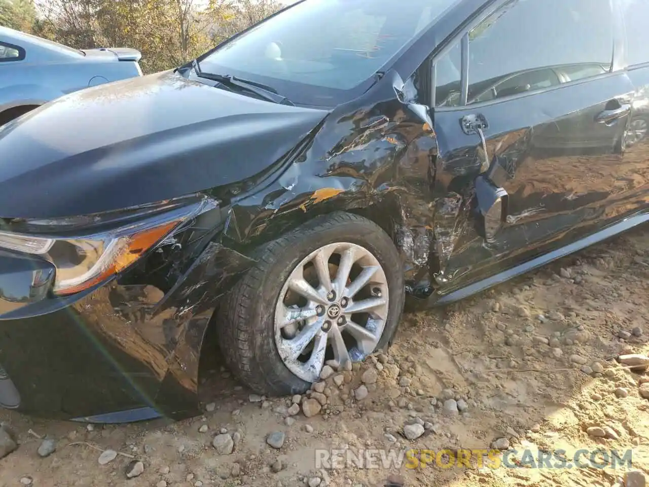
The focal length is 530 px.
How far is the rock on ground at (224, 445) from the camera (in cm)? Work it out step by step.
Opposite edges: (212, 443), (234, 443)
Real span ≈ 8.0 cm
Apparent span = 234 - 212 = 22 px
Depth = focal length * real span / apparent span = 530 * 8.0 / 22 = 192.7 cm
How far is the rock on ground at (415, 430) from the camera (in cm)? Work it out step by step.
Opposite edges: (403, 431), (424, 431)
Real span ≈ 8.2 cm
Apparent span = 424 - 403 = 21 px
Depth = focal length * real span / apparent span = 530 * 8.2 / 21 = 207.0 cm
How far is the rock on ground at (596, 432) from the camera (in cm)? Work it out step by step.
Opposite edges: (585, 430), (606, 433)
Real span ≈ 7.8 cm
Apparent span = sqrt((606 - 585)^2 + (433 - 430)^2) = 21 px
Depth = focal length * real span / apparent span = 530 * 7.8 / 21 = 196.9 cm
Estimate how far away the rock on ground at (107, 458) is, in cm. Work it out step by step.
Opposite edges: (98, 462), (116, 451)
Real span ≈ 7.5 cm
Apparent span = sqrt((116 - 98)^2 + (462 - 451)^2) = 21 px
Depth = focal length * real span / apparent span = 530 * 7.5 / 21 = 189.3 cm
